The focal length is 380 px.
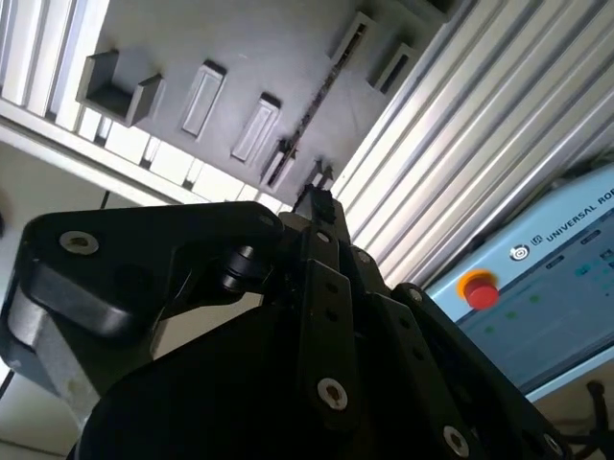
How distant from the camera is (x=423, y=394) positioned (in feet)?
0.233

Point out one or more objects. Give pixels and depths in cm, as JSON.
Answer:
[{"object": "plate", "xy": [240, 48], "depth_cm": 27.5}, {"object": "ram", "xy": [322, 95], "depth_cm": 29.3}]

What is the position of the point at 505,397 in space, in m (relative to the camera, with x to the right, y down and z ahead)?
(0.046, 0.039, 0.087)

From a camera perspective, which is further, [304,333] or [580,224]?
[580,224]

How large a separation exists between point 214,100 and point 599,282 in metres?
0.393

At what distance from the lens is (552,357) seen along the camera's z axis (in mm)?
417

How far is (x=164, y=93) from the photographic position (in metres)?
0.290

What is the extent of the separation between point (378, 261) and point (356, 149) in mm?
126

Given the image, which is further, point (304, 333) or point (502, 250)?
point (502, 250)

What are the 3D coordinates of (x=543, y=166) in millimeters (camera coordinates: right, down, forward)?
(210, -56, 333)

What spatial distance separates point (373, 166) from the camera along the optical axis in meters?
0.332

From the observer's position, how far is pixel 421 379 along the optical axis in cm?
7.5

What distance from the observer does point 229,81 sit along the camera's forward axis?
0.287 metres

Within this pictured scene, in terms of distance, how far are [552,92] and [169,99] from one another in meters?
0.303

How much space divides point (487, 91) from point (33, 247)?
32.3 cm

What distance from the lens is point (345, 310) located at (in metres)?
0.087

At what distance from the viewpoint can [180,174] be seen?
0.333 metres

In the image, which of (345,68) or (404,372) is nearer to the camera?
(404,372)
